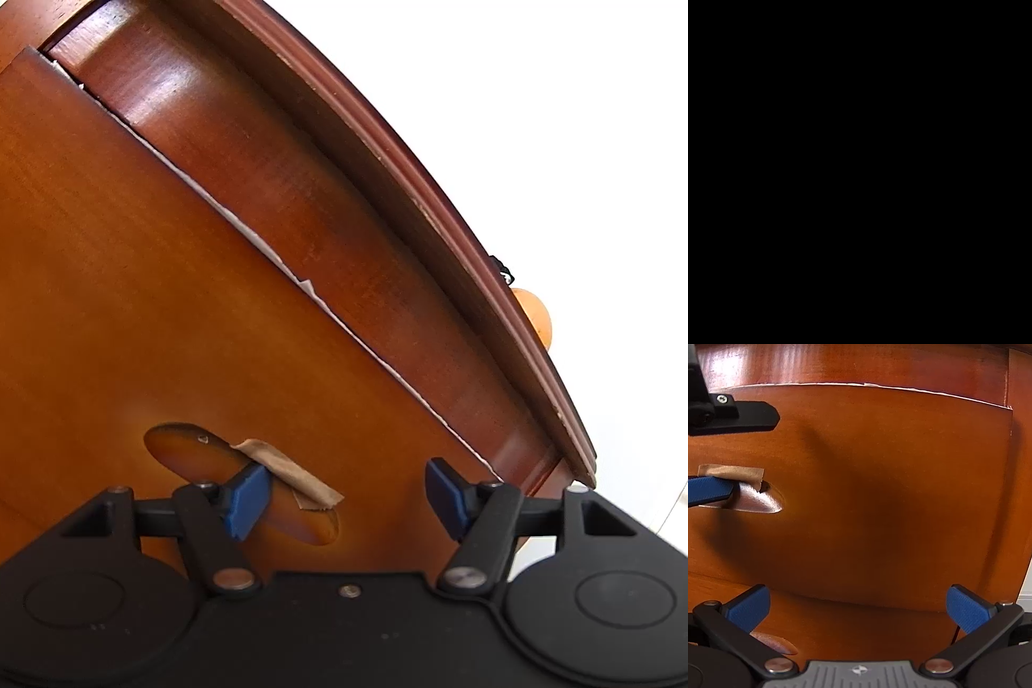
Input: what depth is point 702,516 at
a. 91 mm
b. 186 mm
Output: b
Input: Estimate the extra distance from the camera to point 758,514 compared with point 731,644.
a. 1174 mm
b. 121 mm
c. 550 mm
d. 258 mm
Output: b
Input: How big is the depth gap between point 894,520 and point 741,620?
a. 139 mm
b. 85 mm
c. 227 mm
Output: b
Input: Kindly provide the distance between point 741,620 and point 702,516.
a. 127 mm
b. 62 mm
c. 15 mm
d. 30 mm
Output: a
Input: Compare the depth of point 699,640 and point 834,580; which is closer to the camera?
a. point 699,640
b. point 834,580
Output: a
